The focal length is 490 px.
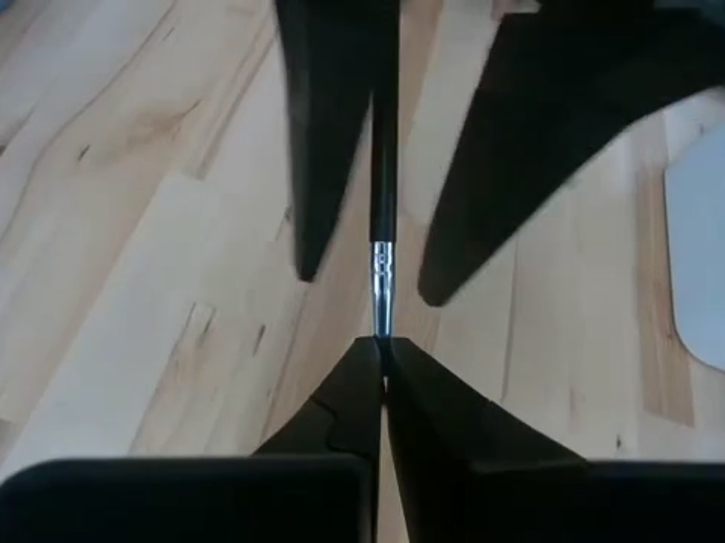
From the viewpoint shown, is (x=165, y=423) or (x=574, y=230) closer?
(x=165, y=423)

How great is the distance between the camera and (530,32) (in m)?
0.111

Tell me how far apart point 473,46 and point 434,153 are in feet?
0.428

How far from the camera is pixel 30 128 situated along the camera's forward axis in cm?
26.1

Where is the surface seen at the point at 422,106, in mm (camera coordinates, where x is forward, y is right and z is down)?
(358, 43, -120)

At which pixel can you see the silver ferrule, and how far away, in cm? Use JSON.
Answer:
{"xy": [381, 294], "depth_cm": 10.8}

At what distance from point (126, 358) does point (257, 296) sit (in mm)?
70

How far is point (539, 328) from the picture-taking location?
304 millimetres

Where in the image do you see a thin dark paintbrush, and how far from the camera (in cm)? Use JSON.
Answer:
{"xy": [381, 151], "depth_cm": 11.0}

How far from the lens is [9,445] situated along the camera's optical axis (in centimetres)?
19.7

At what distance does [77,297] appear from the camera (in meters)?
0.231

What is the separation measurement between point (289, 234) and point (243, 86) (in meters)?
0.112

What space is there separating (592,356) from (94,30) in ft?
1.223

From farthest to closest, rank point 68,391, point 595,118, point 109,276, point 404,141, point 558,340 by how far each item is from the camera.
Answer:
point 404,141 > point 558,340 > point 109,276 > point 68,391 > point 595,118

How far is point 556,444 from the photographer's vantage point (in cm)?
6.4

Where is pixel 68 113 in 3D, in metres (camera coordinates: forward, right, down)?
(0.271, -0.167, -0.090)

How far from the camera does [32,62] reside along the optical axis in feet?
0.914

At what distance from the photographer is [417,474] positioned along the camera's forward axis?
0.259 feet

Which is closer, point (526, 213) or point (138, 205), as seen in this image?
point (526, 213)
